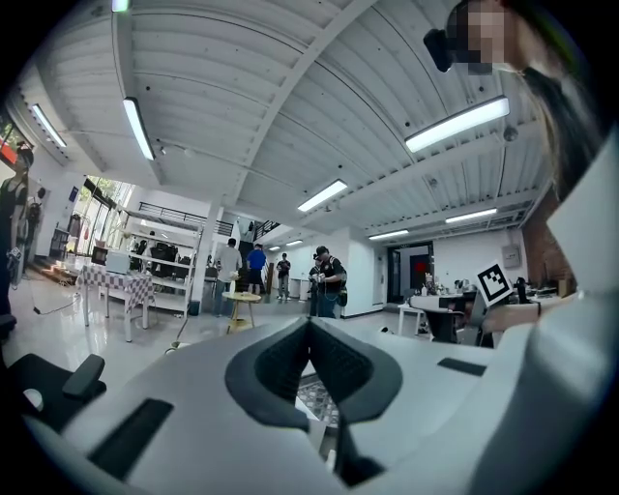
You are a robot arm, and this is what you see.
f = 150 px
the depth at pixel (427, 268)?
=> 4.040 m.
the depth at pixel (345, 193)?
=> 2.913 m.
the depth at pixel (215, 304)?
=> 2.758 m.
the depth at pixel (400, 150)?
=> 1.649 m.
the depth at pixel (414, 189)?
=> 2.397 m.
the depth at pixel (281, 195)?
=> 3.233 m.
